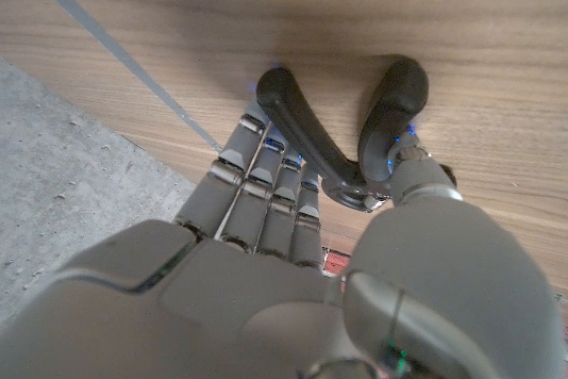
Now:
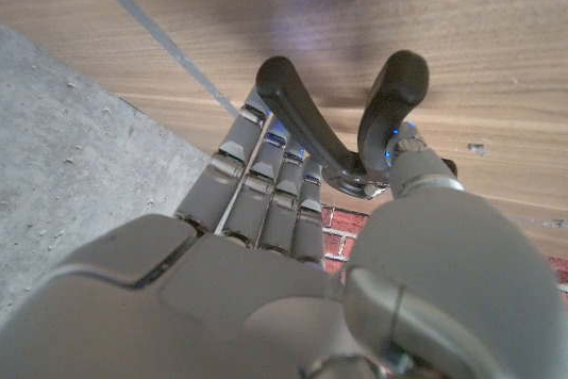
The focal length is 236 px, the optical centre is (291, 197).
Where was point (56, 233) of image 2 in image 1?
[35, 271]
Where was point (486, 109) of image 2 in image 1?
[485, 200]
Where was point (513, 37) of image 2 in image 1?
[513, 153]
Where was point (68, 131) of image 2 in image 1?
[64, 167]
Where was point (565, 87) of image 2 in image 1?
[564, 197]
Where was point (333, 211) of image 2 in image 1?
[328, 252]
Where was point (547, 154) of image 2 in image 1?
[545, 243]
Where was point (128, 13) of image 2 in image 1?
[136, 77]
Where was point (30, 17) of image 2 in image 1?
[41, 66]
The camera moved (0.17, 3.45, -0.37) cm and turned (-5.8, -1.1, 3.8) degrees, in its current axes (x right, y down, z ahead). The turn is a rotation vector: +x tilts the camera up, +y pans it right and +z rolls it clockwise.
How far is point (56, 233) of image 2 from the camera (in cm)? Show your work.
In image 1: (35, 271)
Lens distortion: small, but non-square pixels can throw off triangulation
Estimated depth: about 34.3 cm
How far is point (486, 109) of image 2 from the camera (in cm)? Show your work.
In image 1: (485, 200)
Lens distortion: small, but non-square pixels can throw off triangulation
Estimated depth: about 17.2 cm
